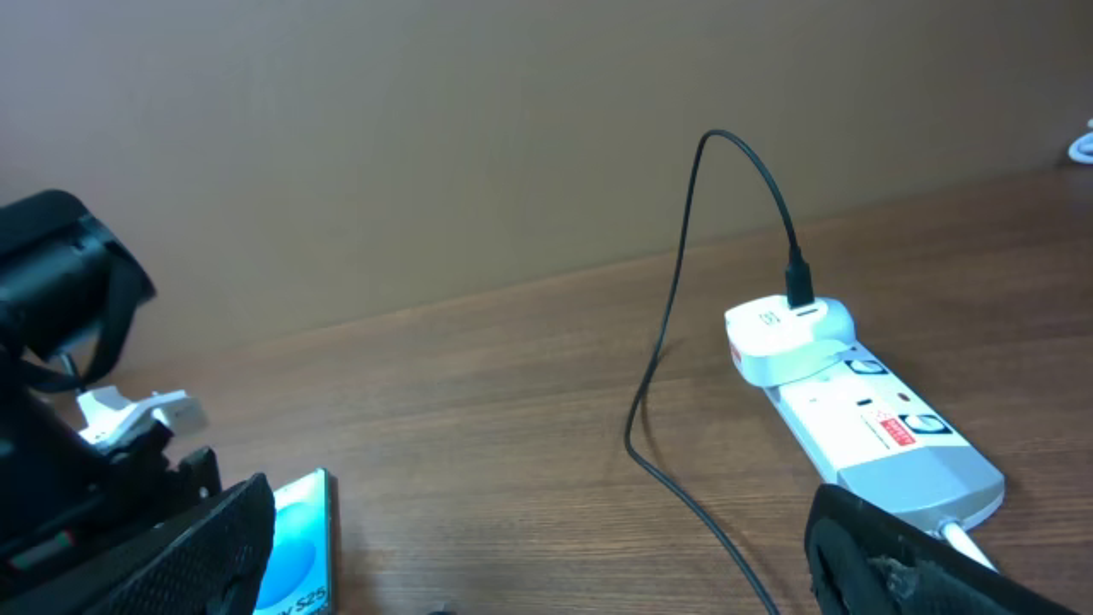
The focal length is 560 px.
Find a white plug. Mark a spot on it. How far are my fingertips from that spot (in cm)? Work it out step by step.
Where the fingertips would meet: at (540, 509), depth ≈ 9.5 cm
White plug: at (788, 340), depth ≈ 31.7 cm
Ahead = object depth - fingertip depth = 31.7 - 9.5 = 22.2 cm
Right of the fingertips ≈ 14.2 cm
Down from the fingertips ≈ -1.5 cm
Straight-line distance = √(ahead² + right² + down²) = √(22.2² + 14.2² + (-1.5)²) = 26.4 cm
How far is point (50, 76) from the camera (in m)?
0.66
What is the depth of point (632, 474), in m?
0.34
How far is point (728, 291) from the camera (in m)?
0.49
